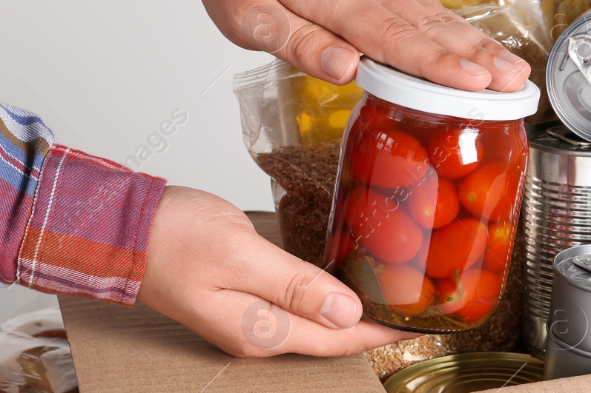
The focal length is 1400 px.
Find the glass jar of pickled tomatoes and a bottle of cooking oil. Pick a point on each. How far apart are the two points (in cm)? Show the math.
Glass jar of pickled tomatoes: at (429, 198), depth ≈ 65.3 cm
Bottle of cooking oil: at (309, 90), depth ≈ 81.9 cm
Difference across the image ≈ 9.1 cm
Depth difference = 81.9 − 65.3 = 16.6 cm
Total distance = √(difference across the image² + depth difference²) = √(9.1² + 16.6²) = 18.9 cm
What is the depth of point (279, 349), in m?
0.679
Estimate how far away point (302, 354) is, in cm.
68.7
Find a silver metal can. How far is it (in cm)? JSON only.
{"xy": [584, 208], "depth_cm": 74.6}
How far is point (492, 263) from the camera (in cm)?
67.9
